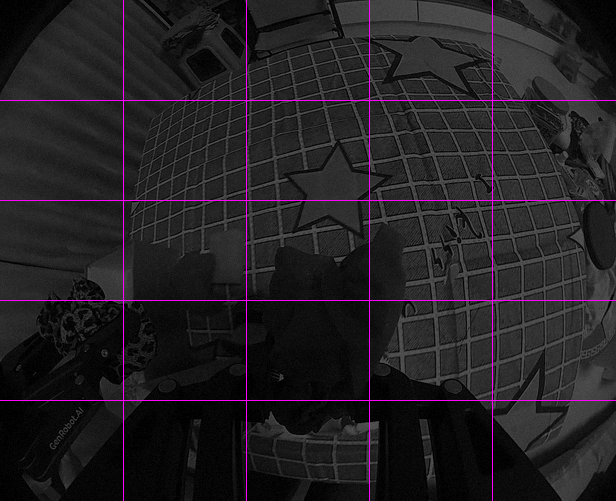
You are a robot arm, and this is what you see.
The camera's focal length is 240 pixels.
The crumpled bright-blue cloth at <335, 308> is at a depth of 7.6 centimetres.
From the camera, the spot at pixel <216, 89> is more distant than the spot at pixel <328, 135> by 7.4 centimetres.
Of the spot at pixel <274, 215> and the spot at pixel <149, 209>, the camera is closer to the spot at pixel <274, 215>.
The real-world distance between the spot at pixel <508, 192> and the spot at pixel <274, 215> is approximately 31.6 centimetres.
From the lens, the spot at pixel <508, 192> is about 21.8 centimetres away.
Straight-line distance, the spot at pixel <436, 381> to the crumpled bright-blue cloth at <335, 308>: 23.2 centimetres.
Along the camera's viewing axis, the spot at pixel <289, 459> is 24.1 centimetres out.
